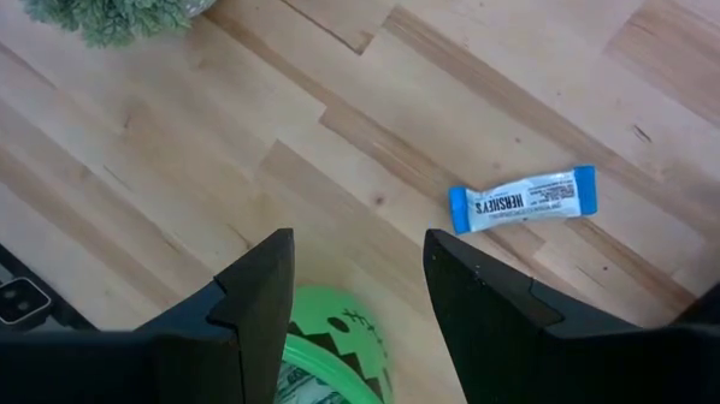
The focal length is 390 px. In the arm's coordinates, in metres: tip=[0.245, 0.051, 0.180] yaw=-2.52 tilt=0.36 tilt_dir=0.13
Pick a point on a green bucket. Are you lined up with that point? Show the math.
Green bucket: pixel (323, 326)
Going straight down, the gripper lands at: (429, 164)
Gap right in the image ≈ -0.050 m
Gap up in the image ≈ -0.089 m
Image right, in the arm's axes = (cos(yaw), sin(yaw)) = (cos(-2.52), sin(-2.52)) = (-0.813, -0.582)
Image up, in the arm's axes = (-sin(yaw), cos(yaw)) = (0.582, -0.813)
Move = gap right * image right + gap up * image up = -0.050 * (-0.813, -0.582) + (-0.089) * (0.582, -0.813) = (-0.011, 0.101) m
Goal = tip + move = (0.245, 0.051) + (-0.011, 0.101) = (0.234, 0.152) m
Distance to move = sqrt((-0.011)^2 + 0.101^2) = 0.102 m
Lined up (within 0.02 m)? 0.102 >= 0.02, so no
